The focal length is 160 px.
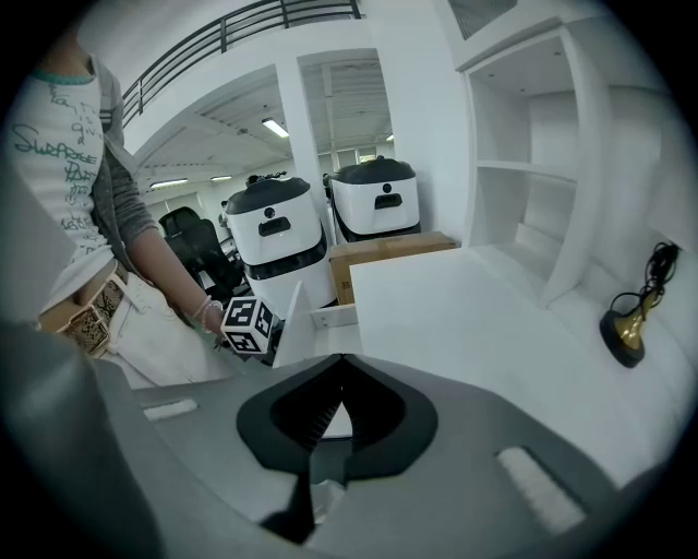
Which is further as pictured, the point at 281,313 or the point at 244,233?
the point at 281,313

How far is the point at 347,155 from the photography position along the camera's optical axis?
4.47m

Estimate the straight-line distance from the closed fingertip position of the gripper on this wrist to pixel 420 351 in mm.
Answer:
174

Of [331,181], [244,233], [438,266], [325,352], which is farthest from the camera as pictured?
[331,181]

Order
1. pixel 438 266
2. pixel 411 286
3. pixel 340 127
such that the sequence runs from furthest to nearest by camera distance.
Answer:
pixel 340 127, pixel 438 266, pixel 411 286

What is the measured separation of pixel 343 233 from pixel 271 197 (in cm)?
48.3

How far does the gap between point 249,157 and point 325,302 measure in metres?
5.24

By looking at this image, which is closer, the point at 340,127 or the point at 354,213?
the point at 354,213

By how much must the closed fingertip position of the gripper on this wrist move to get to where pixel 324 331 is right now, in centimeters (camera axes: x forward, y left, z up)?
(43.0, 6.4, -13.8)

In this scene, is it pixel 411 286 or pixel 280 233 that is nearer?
pixel 411 286

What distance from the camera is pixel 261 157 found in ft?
13.29

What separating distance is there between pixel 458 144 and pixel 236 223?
1.17 m

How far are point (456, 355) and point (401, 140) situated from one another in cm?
159.9

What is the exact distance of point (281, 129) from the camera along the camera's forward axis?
2.65 metres

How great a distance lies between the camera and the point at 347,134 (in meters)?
3.66

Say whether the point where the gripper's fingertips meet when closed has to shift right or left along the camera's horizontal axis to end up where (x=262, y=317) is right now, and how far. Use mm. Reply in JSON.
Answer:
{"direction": "left", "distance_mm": 134}

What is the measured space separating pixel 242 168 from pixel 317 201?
4702 millimetres

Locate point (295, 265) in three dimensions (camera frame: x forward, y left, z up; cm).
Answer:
(92.3, 29.1, 5.0)

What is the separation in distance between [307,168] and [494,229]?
60.57 inches

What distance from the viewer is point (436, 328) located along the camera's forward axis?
0.25 meters

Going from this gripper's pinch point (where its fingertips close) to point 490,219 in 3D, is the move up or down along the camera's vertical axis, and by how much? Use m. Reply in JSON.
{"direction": "up", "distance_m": 0.212}

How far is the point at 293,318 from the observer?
364 mm

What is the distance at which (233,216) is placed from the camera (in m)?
0.72

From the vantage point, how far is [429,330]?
24.6 cm

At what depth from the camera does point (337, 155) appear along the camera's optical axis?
4436 millimetres

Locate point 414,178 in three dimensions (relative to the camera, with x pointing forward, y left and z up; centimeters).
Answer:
(86.7, -41.7, 57.7)

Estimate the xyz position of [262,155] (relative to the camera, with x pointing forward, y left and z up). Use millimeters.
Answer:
(3946, 2460, 3515)
